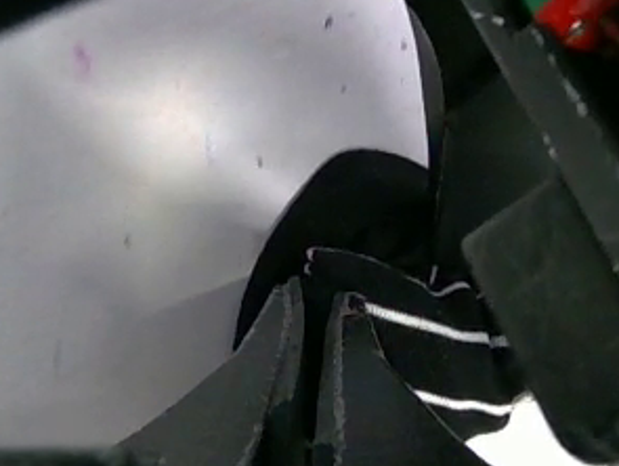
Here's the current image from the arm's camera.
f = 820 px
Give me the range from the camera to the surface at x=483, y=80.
Maybe 12 centimeters.
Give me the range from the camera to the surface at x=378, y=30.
Maybe 17 centimeters.
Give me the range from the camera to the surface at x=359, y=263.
Maybe 15 centimeters.
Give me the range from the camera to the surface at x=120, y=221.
Maybe 13 centimeters.
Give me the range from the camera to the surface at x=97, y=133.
Maybe 13 centimeters.
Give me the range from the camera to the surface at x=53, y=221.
Maybe 13 centimeters.
